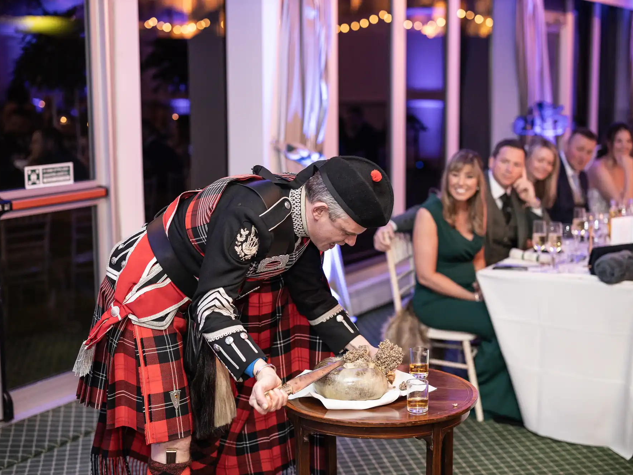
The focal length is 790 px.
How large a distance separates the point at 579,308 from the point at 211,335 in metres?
1.85

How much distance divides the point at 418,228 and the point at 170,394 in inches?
70.6

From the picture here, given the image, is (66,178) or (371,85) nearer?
(66,178)

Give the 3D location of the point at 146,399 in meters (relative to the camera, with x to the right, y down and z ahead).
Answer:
(-0.45, 0.43, 2.10)

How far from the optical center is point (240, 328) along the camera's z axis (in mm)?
1885

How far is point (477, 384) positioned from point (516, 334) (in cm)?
38

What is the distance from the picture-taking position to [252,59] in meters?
4.37

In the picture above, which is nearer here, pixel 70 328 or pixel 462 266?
pixel 462 266

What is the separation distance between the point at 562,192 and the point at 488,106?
2686 millimetres

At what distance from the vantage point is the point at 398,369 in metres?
2.25

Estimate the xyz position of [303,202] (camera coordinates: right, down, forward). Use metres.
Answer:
(-0.03, -0.09, 1.99)

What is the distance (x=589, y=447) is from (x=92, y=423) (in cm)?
215

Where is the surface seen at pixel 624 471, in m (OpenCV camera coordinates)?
(1.19, 0.90, 3.04)

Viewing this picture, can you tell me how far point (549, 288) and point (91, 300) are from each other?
8.94 ft

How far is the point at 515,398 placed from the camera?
3504mm

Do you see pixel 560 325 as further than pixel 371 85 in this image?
No

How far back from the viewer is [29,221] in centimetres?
453

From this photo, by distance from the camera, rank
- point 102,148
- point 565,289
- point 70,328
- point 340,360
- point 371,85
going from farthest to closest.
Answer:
point 371,85, point 70,328, point 102,148, point 565,289, point 340,360

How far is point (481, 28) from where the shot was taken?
740cm

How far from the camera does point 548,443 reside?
3.32m

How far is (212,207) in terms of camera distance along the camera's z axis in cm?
202

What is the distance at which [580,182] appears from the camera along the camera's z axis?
5.69m

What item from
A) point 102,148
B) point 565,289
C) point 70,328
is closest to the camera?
point 565,289
